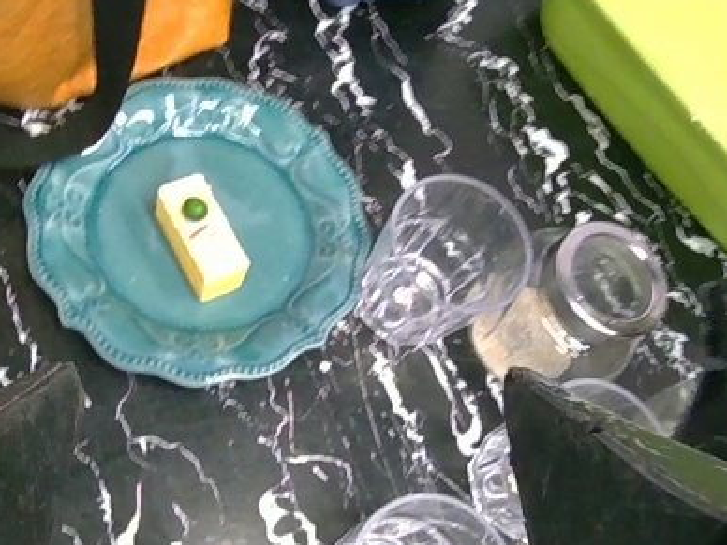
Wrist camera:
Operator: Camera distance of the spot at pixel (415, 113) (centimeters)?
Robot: About 55.2 cm
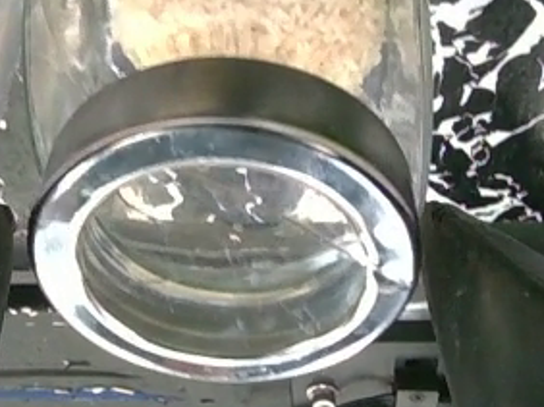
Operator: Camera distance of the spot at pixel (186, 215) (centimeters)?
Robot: About 13.2 cm
